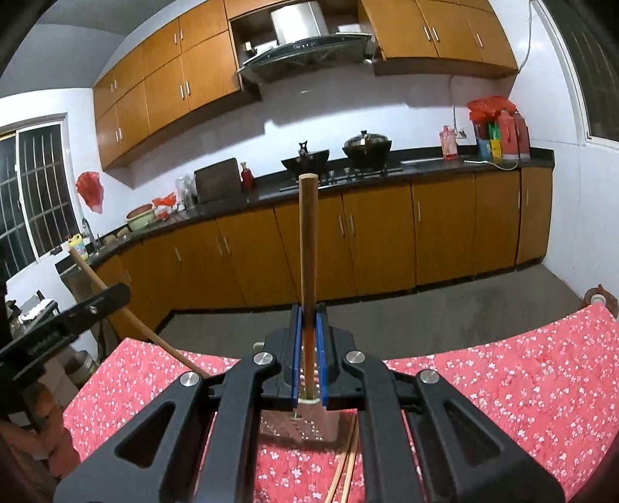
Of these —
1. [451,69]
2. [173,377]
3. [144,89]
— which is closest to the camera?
[173,377]

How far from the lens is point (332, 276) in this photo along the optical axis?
1.452m

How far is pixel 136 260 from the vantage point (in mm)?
1489

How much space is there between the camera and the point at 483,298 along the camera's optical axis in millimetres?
1178

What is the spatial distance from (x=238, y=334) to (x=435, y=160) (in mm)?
1812

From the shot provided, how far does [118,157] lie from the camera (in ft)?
4.982

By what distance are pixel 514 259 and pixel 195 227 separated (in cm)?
221.0

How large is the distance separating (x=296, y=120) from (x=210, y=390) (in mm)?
1868

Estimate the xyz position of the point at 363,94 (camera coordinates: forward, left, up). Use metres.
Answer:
(1.473, -0.403, 1.165)

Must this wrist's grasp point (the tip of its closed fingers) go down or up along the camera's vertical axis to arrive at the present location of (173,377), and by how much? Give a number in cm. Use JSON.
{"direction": "down", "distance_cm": 21.6}

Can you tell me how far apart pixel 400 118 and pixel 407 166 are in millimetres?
504

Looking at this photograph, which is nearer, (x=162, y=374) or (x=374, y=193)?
(x=162, y=374)

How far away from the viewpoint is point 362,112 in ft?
5.015

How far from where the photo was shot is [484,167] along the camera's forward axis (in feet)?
3.425

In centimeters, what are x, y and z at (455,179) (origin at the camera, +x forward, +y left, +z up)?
(110.5, -81.5, 39.8)

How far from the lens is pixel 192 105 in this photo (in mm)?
1300

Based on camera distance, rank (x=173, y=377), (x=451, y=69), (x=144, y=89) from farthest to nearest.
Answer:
(x=144, y=89)
(x=451, y=69)
(x=173, y=377)

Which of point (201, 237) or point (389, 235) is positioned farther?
point (201, 237)

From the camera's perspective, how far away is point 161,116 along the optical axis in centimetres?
134.5

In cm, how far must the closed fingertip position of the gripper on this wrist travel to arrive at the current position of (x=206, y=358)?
40.2

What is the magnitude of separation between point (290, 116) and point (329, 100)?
325 millimetres

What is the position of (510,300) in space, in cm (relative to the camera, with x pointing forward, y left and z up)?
(106.4, -125.5, -30.7)

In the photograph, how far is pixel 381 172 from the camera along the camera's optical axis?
1.281 metres

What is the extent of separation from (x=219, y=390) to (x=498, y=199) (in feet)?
5.250

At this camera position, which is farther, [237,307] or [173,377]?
[237,307]

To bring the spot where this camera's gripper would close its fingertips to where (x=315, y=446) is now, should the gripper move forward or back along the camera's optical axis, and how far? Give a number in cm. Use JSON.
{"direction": "forward", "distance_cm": 9.9}

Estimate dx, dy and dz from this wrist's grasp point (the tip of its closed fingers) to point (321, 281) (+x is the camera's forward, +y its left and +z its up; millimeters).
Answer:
(1348, -76, -150)
